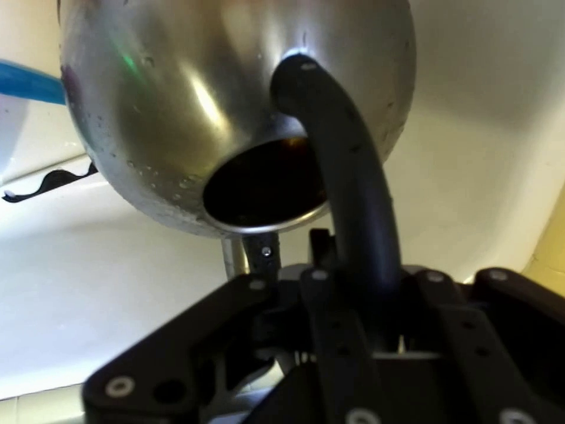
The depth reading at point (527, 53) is 216 millimetres.
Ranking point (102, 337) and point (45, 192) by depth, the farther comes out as point (45, 192).
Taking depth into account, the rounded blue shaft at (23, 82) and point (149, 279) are 165 millimetres apart.
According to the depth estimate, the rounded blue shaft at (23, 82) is 291 millimetres from the camera.
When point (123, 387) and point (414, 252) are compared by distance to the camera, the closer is point (123, 387).
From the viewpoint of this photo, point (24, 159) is 328 millimetres away.
